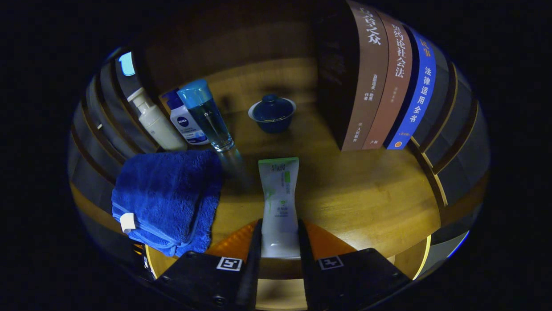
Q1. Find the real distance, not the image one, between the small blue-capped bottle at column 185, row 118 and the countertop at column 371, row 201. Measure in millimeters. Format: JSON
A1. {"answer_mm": 303}

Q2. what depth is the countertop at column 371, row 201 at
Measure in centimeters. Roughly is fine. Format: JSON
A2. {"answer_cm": 14}

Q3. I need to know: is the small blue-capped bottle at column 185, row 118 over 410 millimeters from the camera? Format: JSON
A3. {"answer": false}

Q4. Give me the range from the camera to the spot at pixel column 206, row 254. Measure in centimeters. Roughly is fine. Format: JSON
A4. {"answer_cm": 6}

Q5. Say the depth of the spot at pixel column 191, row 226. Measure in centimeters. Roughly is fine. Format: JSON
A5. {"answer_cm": 12}

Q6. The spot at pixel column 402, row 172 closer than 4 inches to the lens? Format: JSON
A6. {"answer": false}

